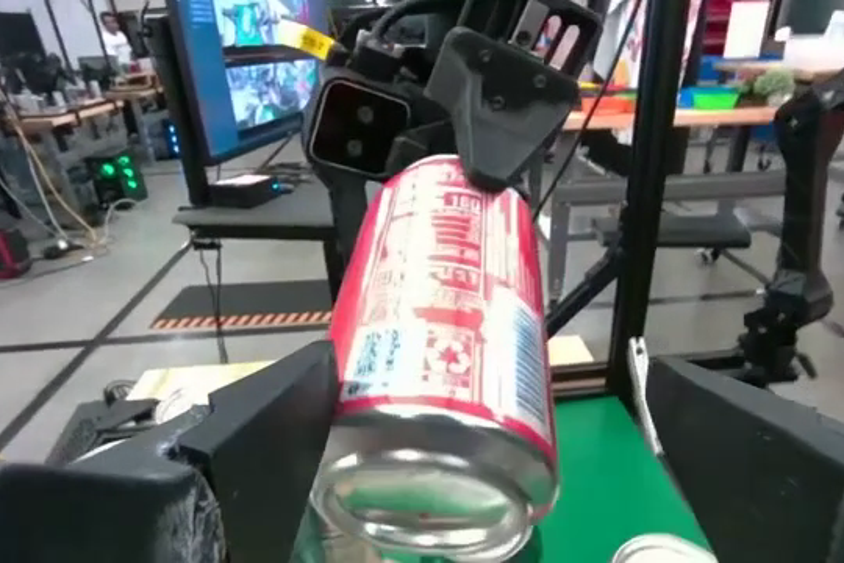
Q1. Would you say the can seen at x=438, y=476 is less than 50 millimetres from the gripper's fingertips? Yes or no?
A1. Yes.

